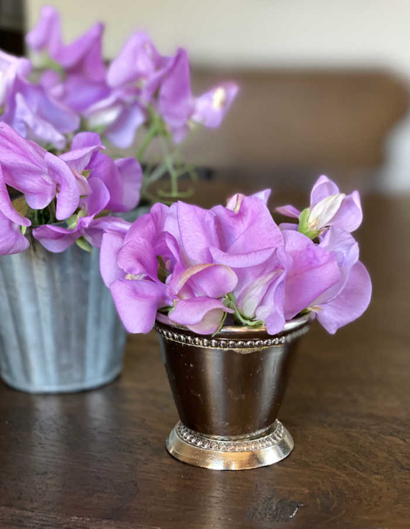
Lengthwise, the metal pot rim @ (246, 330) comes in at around 0.067 metres.
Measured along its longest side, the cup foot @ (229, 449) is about 0.059 metres.
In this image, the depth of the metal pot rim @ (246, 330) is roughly 0.463 metres.
